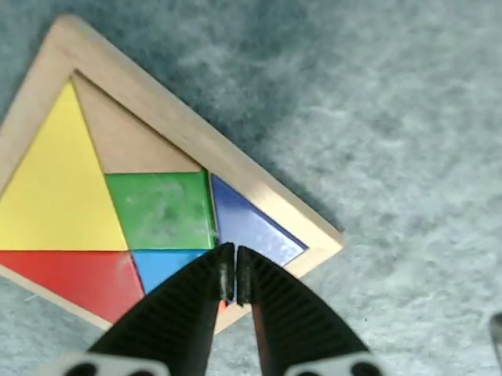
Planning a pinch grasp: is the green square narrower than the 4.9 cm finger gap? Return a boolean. true
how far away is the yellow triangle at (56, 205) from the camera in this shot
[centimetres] roughly 13.4 cm
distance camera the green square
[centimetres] roughly 13.4 cm
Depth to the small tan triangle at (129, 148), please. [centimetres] roughly 12.2 cm
